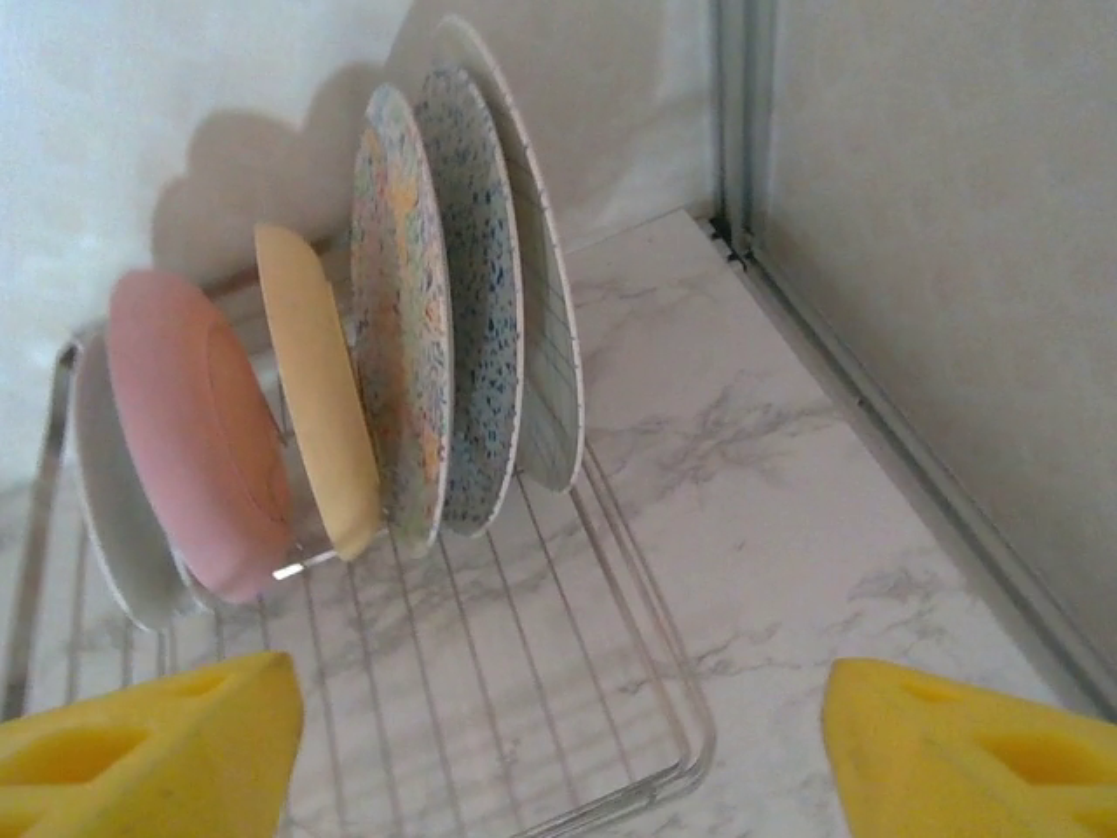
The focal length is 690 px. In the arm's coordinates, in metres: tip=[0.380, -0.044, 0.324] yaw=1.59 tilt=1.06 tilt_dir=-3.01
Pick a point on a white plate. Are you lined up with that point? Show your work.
White plate: at (105, 507)
Where the gripper would land if lowered straight down: below the image
Gap right in the image: about -0.257 m
Gap up in the image: about 0.134 m
Image right, in the arm's axes = (cos(yaw), sin(yaw)) = (cos(1.59), sin(1.59)) = (-0.019, 1.000)
Image up, in the arm's axes = (-sin(yaw), cos(yaw)) = (-1.000, -0.019)
Move = gap right * image right + gap up * image up = -0.257 * (-0.019, 1.000) + 0.134 * (-1.000, -0.019) = (-0.129, -0.260) m
New position = tip + move = (0.380, -0.044) + (-0.129, -0.260) = (0.251, -0.304) m
Distance to move = sqrt((-0.129)^2 + (-0.260)^2) = 0.290 m
Lined up (within 0.02 m)? 0.290 >= 0.02, so no
